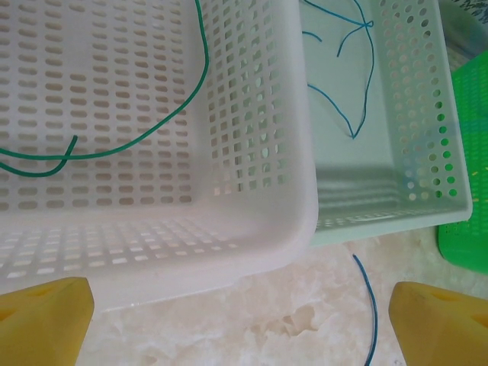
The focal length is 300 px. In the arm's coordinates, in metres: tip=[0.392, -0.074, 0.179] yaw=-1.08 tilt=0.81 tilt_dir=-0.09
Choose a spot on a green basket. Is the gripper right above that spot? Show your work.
Green basket: pixel (463, 240)
Going straight down, the gripper lands at: (181, 278)
Offset right in the picture ≈ 0.396 m
Offset up in the picture ≈ 0.024 m
Picture right, in the arm's axes = (cos(yaw), sin(yaw)) = (cos(-1.08), sin(-1.08)) = (0.471, -0.882)
Picture up, in the arm's axes = (-sin(yaw), cos(yaw)) = (0.882, 0.471)
Move = offset right × picture right + offset up × picture up = 0.396 × (0.471, -0.882) + 0.024 × (0.882, 0.471) = (0.208, -0.338) m
New position = tip + move = (0.392, -0.074) + (0.208, -0.338) = (0.600, -0.412) m
Length of the move = √(0.208² + (-0.338)²) = 0.397 m
Lined up (within 0.02 m)? 0.397 ≥ 0.02, so no
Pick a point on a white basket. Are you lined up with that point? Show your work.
White basket: pixel (207, 205)
Going straight down, the gripper lands at: (181, 278)
Offset right in the picture ≈ 0.052 m
Offset up in the picture ≈ 0.049 m
Picture right, in the arm's axes = (cos(yaw), sin(yaw)) = (cos(-1.08), sin(-1.08)) = (0.471, -0.882)
Picture up, in the arm's axes = (-sin(yaw), cos(yaw)) = (0.882, 0.471)
Move = offset right × picture right + offset up × picture up = 0.052 × (0.471, -0.882) + 0.049 × (0.882, 0.471) = (0.068, -0.023) m
New position = tip + move = (0.392, -0.074) + (0.068, -0.023) = (0.460, -0.097) m
Length of the move = √(0.068² + (-0.023)²) = 0.072 m
Lined up (within 0.02 m)? 0.072 ≥ 0.02, so no
